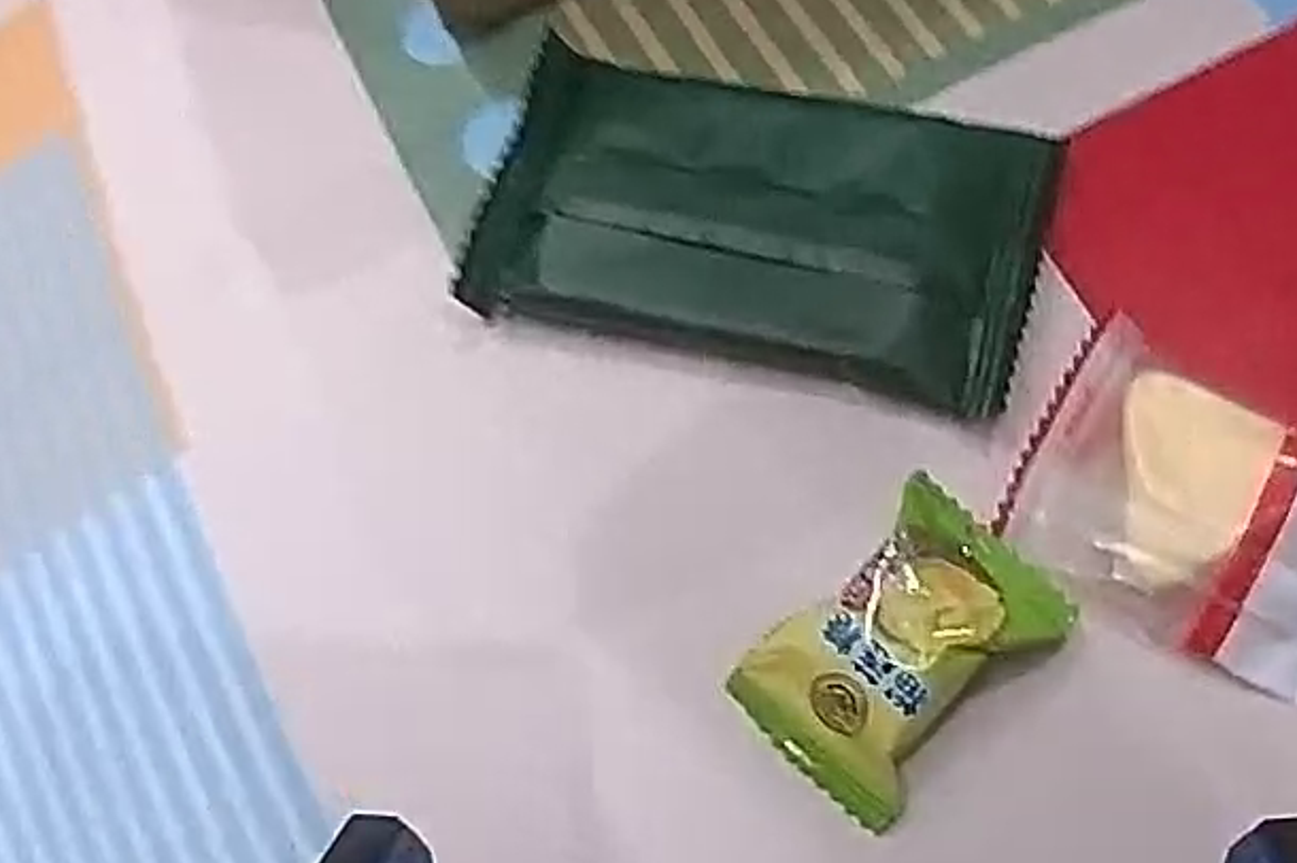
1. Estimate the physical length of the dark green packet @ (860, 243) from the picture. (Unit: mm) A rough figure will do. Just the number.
89
